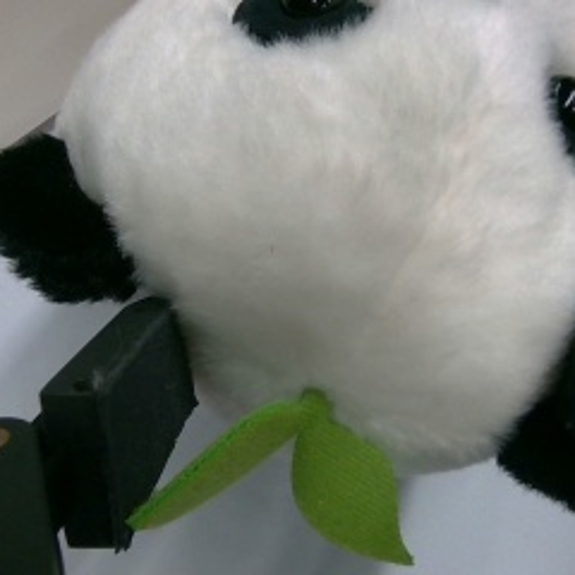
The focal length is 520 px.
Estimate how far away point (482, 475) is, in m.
0.189
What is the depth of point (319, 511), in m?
0.085
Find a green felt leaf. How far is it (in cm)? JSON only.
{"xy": [341, 473], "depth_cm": 8.2}
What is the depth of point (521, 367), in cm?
7.7
